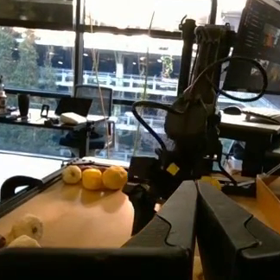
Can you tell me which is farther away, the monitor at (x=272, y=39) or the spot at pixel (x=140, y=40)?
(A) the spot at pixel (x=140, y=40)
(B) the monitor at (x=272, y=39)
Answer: A
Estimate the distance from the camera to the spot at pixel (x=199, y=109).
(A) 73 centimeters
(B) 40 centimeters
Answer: B
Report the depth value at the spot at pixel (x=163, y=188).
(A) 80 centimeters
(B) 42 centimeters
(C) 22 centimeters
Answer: B
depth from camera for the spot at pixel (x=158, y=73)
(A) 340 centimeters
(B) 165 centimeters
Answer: A
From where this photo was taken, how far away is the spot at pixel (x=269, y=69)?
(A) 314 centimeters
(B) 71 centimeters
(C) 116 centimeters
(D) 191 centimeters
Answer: C
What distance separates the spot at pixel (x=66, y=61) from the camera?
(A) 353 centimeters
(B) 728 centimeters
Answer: A
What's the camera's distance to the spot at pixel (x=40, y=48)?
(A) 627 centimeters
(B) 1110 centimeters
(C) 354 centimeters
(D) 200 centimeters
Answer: C
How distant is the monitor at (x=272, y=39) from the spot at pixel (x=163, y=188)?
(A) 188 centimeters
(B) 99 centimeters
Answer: B
